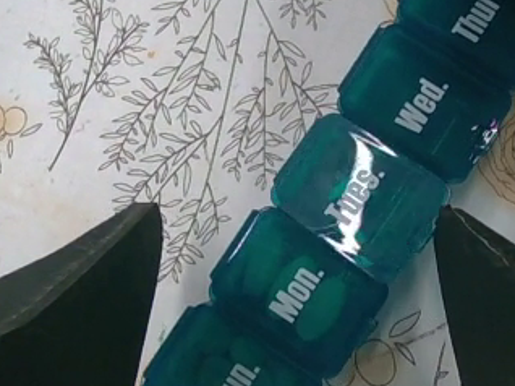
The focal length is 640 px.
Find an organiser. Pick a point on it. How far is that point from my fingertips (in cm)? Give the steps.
Where the fingertips would meet: at (297, 220), depth ≈ 14.9 cm
Organiser: at (235, 377), depth ≈ 14.9 cm
Forward = object depth - fingertip depth = 14.9 - 14.9 = 0.0 cm
Right of the fingertips ≈ -1.5 cm
Down from the fingertips ≈ 3.7 cm
Total distance = √(forward² + right² + down²) = √(0.0² + (-1.5)² + 3.7²) = 4.0 cm
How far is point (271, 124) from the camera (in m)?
0.19
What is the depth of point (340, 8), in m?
0.19
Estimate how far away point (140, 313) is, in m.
0.13
